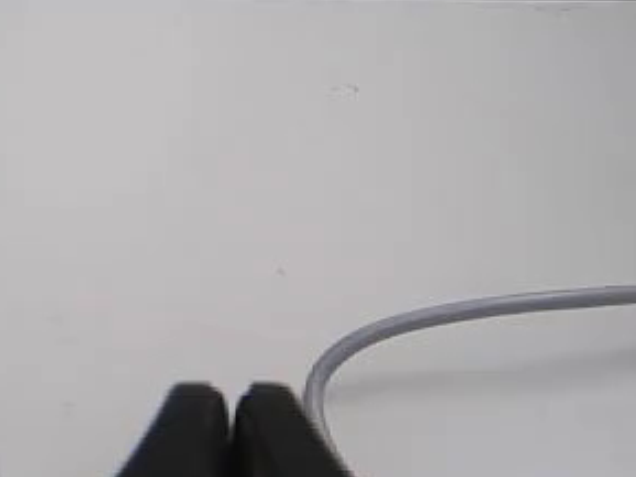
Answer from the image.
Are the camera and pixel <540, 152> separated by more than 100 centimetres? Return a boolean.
false
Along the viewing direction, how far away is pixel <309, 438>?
10.2 centimetres
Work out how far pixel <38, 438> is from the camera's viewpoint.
36.5 centimetres
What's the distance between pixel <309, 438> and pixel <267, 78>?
50.3 centimetres
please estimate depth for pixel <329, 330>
42.0 centimetres
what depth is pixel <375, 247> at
46.6 centimetres
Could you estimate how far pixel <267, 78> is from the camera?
59.3 centimetres
